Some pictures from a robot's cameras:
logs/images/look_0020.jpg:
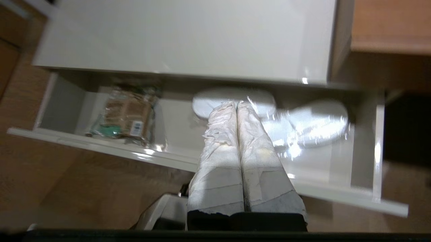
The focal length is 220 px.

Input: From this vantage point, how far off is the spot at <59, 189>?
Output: 132.7 centimetres
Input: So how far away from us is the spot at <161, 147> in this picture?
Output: 77.5 centimetres
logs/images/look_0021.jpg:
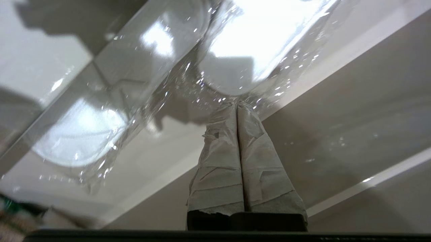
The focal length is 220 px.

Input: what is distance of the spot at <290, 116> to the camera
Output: 30.3 centimetres
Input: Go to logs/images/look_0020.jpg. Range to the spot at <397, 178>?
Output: 87.6 centimetres
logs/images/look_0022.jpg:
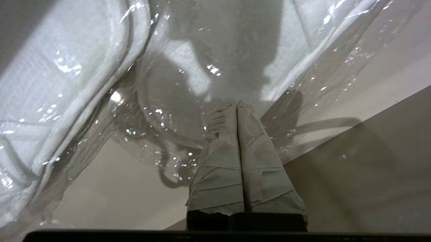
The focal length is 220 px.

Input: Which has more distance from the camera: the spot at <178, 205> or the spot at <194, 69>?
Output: The spot at <178, 205>
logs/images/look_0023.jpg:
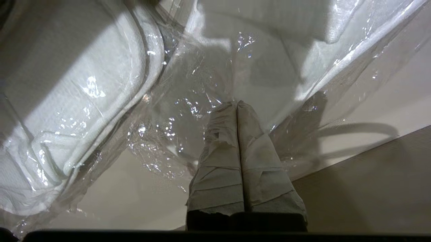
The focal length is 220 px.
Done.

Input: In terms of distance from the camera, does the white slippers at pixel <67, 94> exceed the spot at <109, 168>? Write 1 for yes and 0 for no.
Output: 0
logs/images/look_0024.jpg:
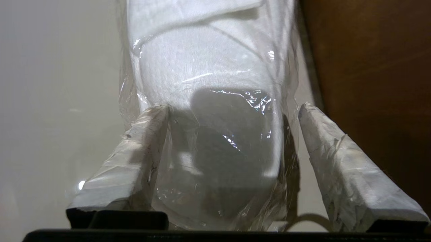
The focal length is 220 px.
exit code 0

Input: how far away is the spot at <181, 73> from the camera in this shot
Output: 12.9 centimetres
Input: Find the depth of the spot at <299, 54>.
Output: 16.2 centimetres
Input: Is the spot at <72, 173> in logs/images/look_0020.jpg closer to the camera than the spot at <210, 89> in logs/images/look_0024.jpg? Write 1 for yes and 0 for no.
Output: 0
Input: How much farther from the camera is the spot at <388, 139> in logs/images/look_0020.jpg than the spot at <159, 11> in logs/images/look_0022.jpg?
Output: 80.1 centimetres
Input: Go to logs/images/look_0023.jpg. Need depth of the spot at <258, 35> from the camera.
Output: 12.5 centimetres
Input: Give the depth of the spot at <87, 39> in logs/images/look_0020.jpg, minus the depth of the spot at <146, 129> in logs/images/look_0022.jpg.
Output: 53.7 centimetres
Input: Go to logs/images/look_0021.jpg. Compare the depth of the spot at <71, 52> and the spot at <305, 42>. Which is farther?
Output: The spot at <305, 42>
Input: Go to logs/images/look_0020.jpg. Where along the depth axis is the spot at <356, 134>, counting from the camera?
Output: 57.4 centimetres
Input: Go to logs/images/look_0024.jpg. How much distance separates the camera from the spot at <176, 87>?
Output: 13.0 centimetres
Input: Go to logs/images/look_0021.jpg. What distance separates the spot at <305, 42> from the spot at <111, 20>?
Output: 19.9 centimetres
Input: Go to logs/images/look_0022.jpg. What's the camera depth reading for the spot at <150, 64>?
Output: 14.0 centimetres
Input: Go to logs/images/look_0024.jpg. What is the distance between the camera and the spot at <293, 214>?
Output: 15.2 centimetres
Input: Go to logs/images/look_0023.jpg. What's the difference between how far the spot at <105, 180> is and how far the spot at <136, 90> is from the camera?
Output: 7.9 centimetres
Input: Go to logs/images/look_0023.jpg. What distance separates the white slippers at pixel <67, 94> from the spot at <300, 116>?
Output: 16.3 centimetres
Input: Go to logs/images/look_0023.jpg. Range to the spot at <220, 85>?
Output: 14.1 centimetres
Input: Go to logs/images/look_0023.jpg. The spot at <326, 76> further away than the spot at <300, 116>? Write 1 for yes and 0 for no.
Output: 0
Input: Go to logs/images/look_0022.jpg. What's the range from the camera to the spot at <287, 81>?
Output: 14.7 centimetres
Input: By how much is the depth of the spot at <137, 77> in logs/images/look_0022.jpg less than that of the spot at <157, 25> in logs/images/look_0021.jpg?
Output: 4.6 centimetres
